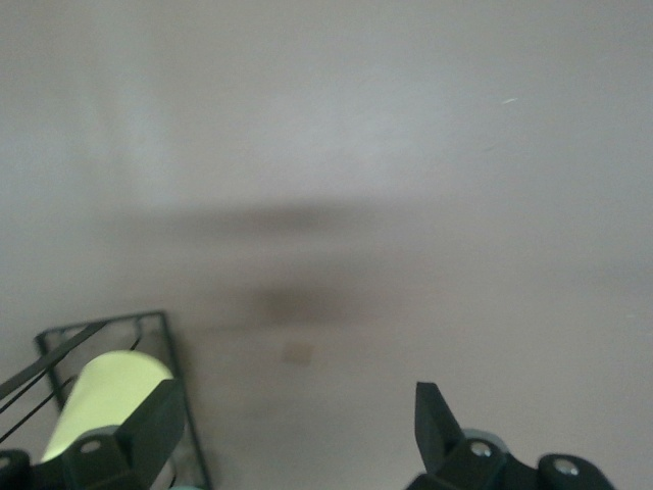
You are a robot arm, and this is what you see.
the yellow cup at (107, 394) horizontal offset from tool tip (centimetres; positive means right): -15.5
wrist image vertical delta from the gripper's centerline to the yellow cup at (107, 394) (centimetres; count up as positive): -6.7
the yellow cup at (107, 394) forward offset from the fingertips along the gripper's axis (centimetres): 12.6
